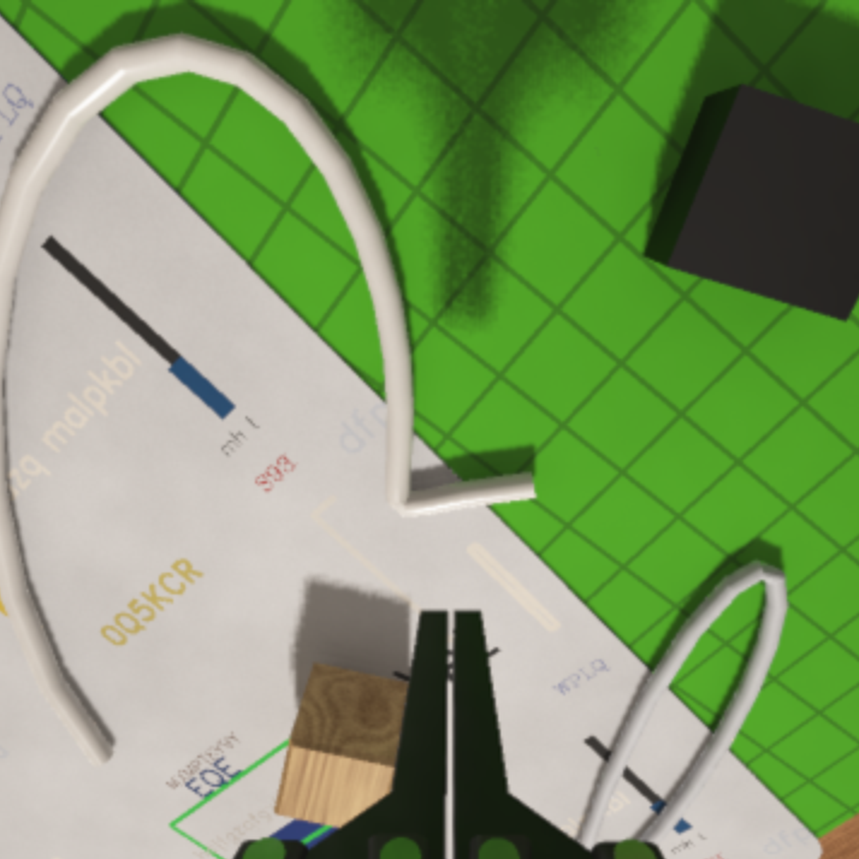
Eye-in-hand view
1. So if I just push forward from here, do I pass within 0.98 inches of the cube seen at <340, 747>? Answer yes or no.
No
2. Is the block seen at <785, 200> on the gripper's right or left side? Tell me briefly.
The block seen at <785, 200>? right.
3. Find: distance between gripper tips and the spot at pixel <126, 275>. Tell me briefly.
Looks like 4.2 inches.
